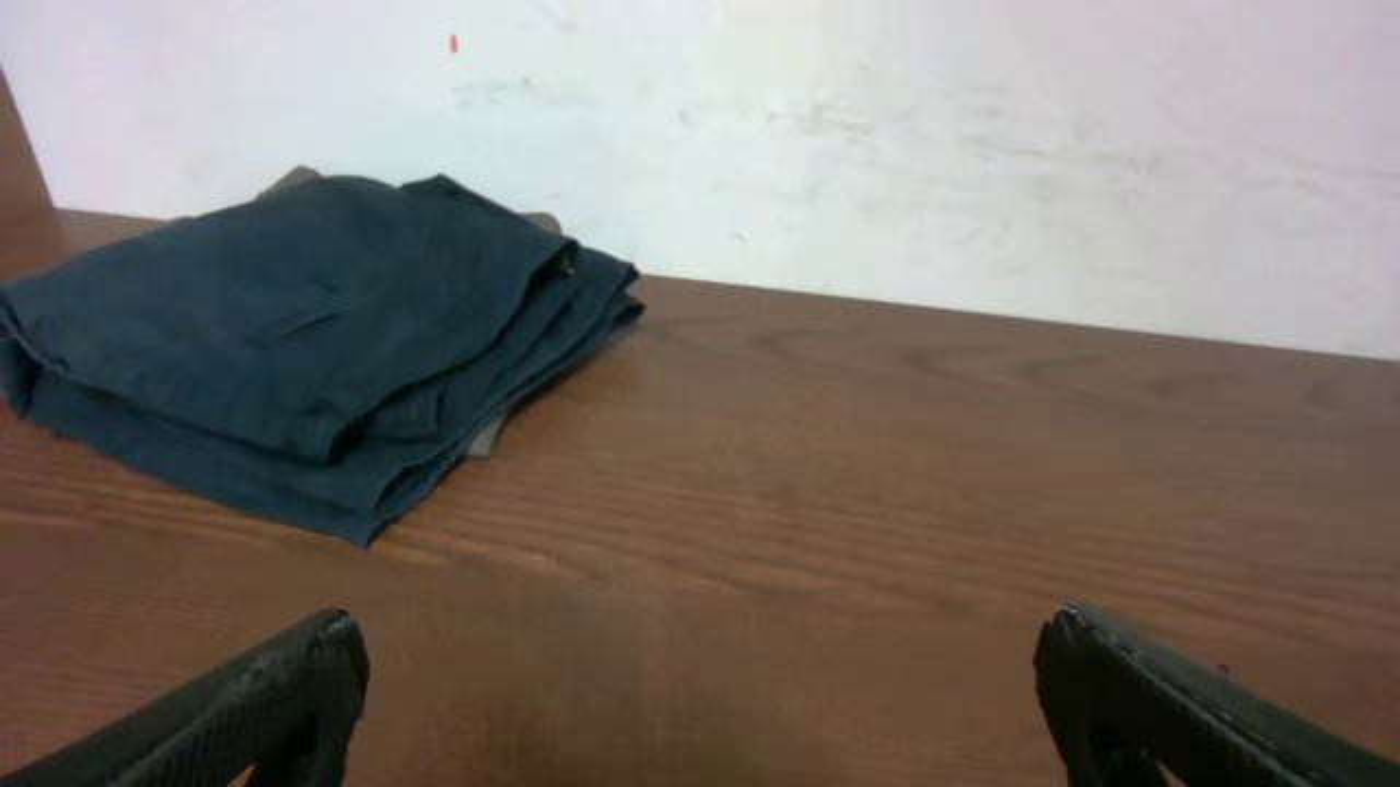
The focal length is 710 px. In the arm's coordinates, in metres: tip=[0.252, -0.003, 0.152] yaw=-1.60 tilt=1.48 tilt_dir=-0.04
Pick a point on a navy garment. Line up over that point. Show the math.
Navy garment: at (285, 357)
Spot straight below the gripper: below the picture
Error right in the picture ≈ -0.206 m
Error up in the picture ≈ 0.261 m
Picture right, in the arm's axes = (cos(yaw), sin(yaw)) = (cos(-1.60), sin(-1.60)) = (-0.029, -1.000)
Picture up, in the arm's axes = (-sin(yaw), cos(yaw)) = (1.000, -0.029)
Move = error right × picture right + error up × picture up = -0.206 × (-0.029, -1.000) + 0.261 × (1.000, -0.029) = (0.267, 0.198) m
Target = tip + move = (0.252, -0.003) + (0.267, 0.198) = (0.519, 0.195) m
Distance to move = √(0.267² + 0.198²) = 0.332 m
Lined up already (within 0.02 m)? 0.332 ≥ 0.02, so no
